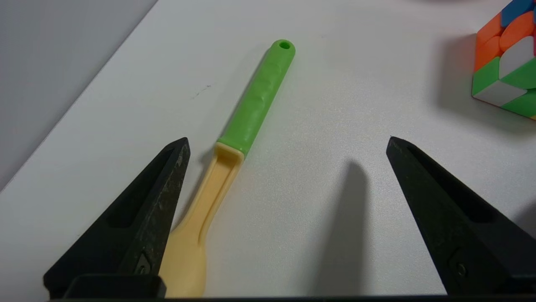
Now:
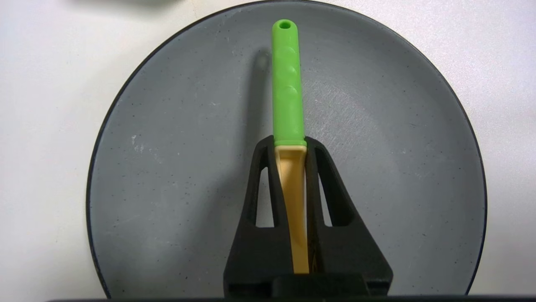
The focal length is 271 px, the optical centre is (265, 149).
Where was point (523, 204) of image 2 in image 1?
out of view
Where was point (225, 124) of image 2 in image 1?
out of view
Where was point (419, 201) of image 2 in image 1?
out of view
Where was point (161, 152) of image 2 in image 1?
out of view
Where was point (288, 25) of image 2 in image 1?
moved
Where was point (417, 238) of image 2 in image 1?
out of view
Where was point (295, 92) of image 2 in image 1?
moved
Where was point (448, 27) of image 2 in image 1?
out of view
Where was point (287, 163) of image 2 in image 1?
moved
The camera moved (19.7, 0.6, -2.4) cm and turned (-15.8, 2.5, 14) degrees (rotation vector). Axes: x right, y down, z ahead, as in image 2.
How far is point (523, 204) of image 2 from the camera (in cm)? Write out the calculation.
Match in image 1: out of view, so can't triangulate
Depth by eye: about 18.7 cm
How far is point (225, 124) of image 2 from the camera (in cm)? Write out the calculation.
Match in image 1: out of view, so can't triangulate
Depth by eye: about 17.0 cm
